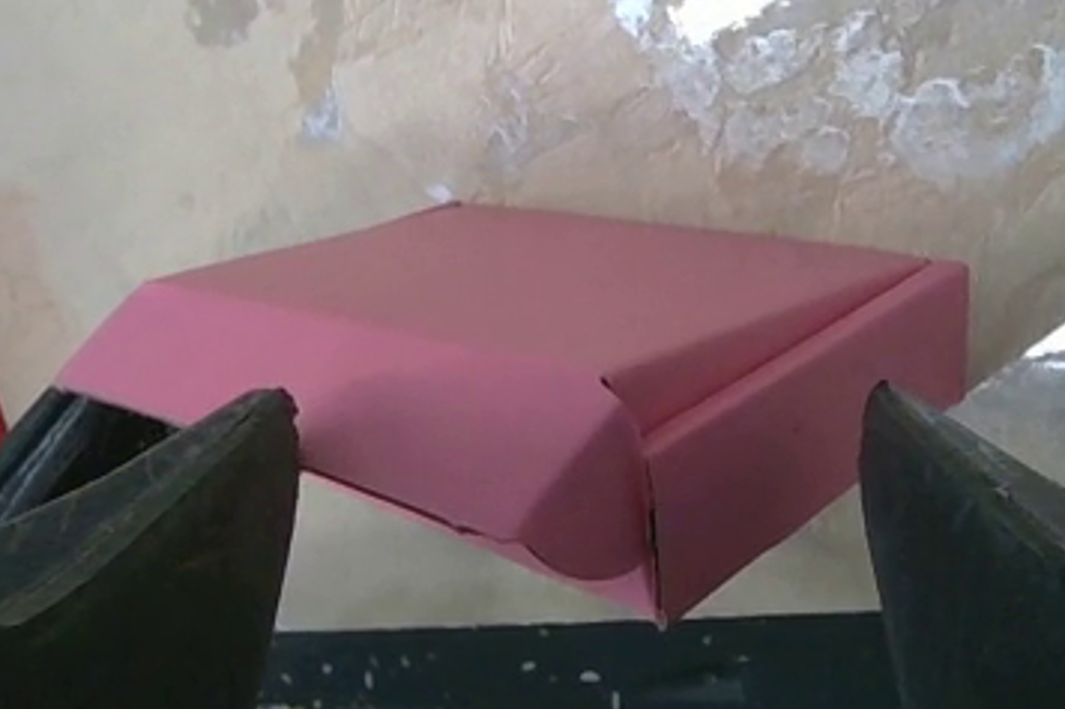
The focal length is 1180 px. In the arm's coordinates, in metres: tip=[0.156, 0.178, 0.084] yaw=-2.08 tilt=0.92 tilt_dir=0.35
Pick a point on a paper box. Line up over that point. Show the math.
Paper box: pixel (620, 402)
Where the gripper would land: (578, 419)
Gap right in the image ≈ 0.009 m
Gap up in the image ≈ 0.006 m
Image right, in the arm's axes = (cos(yaw), sin(yaw)) = (cos(-2.08), sin(-2.08)) = (-0.487, -0.873)
Image up, in the arm's axes = (-sin(yaw), cos(yaw)) = (0.873, -0.487)
Move = gap right · image right + gap up · image up = 0.009 · (-0.487, -0.873) + 0.006 · (0.873, -0.487) = (0.001, -0.011) m
Target = tip + move = (0.156, 0.178) + (0.001, -0.011) = (0.157, 0.167) m
Length of the move = √(0.001² + (-0.011)²) = 0.011 m
Lined up to begin with (within 0.02 m)? 0.011 < 0.02, so yes
